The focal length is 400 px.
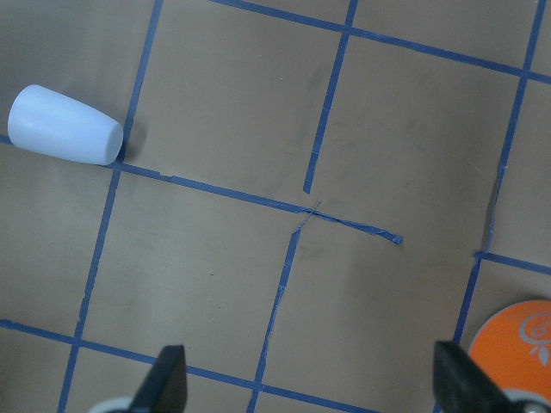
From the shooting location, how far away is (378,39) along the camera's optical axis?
20.22 inches

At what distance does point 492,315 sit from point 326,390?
0.239 meters

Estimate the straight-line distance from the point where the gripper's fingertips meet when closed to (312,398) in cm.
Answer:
41.8

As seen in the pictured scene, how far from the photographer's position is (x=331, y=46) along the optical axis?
51.4 centimetres

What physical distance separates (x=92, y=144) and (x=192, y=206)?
0.458 feet

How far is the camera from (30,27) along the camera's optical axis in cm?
51.8

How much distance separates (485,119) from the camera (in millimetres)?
516

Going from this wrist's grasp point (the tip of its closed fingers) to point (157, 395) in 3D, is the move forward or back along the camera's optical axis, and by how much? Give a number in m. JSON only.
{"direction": "back", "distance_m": 0.047}

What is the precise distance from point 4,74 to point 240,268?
0.401 metres

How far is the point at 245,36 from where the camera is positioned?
1.689 ft

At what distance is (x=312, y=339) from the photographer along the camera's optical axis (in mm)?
526

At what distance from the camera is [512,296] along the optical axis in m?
0.523

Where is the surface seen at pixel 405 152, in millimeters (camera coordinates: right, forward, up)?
(166, 518, 71)

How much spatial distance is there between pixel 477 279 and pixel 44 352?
581 mm

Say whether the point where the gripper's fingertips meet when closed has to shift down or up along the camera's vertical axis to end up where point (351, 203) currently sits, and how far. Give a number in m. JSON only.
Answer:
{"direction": "up", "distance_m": 0.063}

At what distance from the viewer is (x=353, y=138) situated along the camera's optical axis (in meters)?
0.518

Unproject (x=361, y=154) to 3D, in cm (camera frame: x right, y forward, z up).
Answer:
(11.0, 51.9, 6.9)

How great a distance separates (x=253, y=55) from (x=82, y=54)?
0.223m

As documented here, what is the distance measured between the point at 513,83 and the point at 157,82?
460 millimetres

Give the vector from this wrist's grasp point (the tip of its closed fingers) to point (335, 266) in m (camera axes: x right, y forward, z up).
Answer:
(0.065, 0.363, -0.019)

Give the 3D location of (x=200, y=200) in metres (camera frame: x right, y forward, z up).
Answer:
(-0.100, 0.522, 0.010)

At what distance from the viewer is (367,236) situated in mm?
522
